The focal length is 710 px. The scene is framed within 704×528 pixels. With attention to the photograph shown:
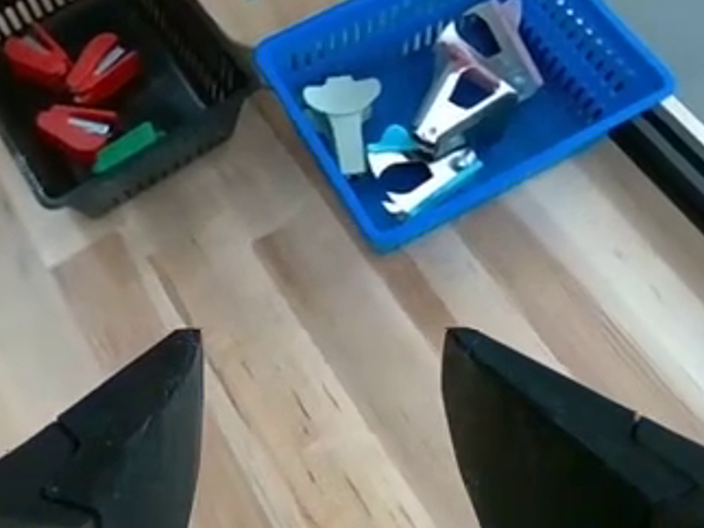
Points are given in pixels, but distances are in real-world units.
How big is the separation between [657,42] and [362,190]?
1294 mm

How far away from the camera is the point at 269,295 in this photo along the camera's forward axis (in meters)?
0.337

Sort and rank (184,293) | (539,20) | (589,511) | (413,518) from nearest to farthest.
(589,511), (413,518), (184,293), (539,20)

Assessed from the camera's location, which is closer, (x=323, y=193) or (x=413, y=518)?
(x=413, y=518)

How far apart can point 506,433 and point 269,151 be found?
294 millimetres

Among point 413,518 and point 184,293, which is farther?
point 184,293

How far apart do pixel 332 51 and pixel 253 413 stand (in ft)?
0.579

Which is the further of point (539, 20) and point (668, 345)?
point (539, 20)

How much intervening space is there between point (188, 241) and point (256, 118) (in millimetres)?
76

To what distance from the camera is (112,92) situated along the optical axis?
367 mm

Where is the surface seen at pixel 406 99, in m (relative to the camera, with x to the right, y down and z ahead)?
(0.027, -0.086, 0.371)

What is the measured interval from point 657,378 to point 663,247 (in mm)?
64

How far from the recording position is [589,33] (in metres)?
0.343

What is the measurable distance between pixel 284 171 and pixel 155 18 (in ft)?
0.370

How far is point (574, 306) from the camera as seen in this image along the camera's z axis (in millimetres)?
341

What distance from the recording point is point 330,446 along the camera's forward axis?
1.033 feet

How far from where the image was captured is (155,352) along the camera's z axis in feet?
0.307

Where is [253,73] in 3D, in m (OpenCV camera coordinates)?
(-0.045, -0.087, 0.315)

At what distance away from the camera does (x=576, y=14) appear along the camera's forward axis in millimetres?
343

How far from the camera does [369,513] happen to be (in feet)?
1.005

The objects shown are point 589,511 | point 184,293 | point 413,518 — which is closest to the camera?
point 589,511

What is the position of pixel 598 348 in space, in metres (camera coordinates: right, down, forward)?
(0.109, 0.037, 0.336)

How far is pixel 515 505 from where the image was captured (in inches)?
3.42
